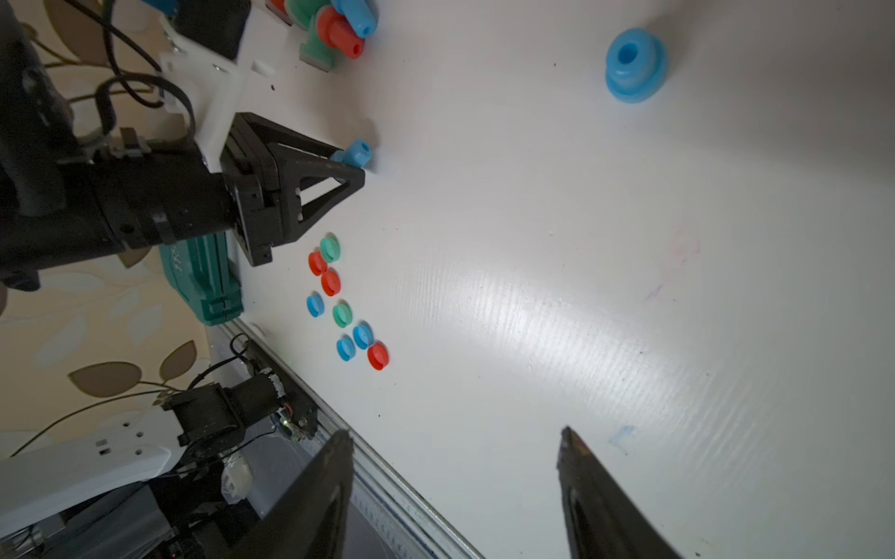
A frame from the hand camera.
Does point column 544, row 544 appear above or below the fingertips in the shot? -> Below
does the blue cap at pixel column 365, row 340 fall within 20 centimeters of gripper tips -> No
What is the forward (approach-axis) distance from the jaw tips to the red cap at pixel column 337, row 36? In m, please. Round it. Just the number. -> 0.22
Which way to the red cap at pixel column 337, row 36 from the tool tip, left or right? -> left
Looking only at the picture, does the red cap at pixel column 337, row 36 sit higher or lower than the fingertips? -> Higher
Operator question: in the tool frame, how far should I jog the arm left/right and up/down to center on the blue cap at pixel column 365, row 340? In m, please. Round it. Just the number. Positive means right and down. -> (-0.10, 0.12)
